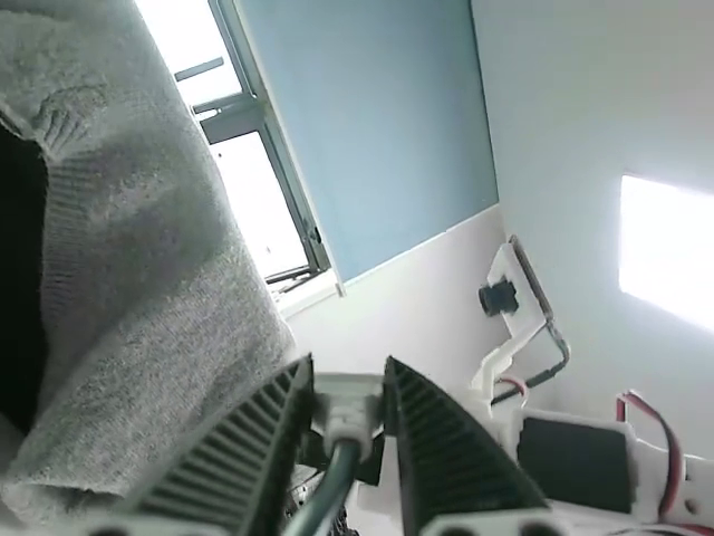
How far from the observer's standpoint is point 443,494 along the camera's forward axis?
0.291ft

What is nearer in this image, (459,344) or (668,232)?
(668,232)

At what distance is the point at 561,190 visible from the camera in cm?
222.6

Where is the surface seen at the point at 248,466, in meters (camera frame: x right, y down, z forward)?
(-0.020, 0.037, 0.094)

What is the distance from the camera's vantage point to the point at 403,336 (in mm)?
3152

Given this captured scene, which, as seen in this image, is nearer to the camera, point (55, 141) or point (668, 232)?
point (55, 141)

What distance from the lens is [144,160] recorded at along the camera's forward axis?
378 millimetres

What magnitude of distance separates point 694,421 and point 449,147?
1636 mm

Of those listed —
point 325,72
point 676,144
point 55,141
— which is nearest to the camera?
point 55,141

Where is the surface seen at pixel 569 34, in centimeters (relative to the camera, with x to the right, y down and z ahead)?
(74.8, -83.1, 178.8)

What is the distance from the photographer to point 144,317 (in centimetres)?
37.6

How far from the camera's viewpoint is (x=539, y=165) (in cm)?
228.0

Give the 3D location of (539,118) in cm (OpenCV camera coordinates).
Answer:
(76.5, -63.3, 213.1)

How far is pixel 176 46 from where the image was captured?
2.16m

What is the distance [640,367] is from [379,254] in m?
1.36

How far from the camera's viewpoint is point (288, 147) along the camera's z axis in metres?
2.33

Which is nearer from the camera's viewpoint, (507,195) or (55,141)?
(55,141)

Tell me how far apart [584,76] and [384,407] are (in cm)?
200.4

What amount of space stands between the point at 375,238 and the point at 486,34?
1.09 meters

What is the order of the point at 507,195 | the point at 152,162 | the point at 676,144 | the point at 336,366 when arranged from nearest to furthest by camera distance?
1. the point at 152,162
2. the point at 676,144
3. the point at 507,195
4. the point at 336,366

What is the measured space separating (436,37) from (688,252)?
4.390ft

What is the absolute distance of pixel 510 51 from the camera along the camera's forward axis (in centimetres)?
209.3

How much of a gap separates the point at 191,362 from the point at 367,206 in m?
2.24
